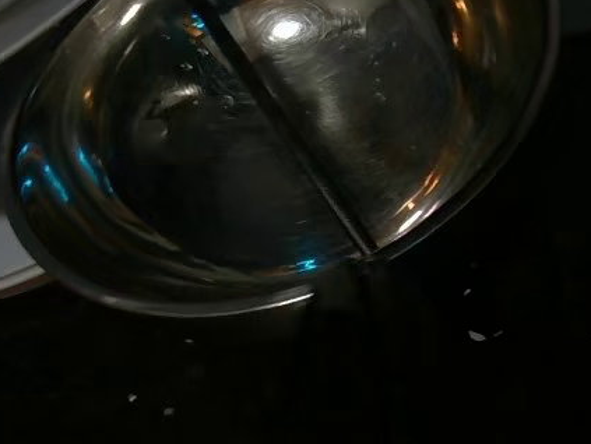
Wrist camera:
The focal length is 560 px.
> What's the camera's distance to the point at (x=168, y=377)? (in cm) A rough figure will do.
20 centimeters
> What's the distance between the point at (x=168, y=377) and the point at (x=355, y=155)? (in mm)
108 millimeters
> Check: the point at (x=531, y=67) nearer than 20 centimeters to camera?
yes
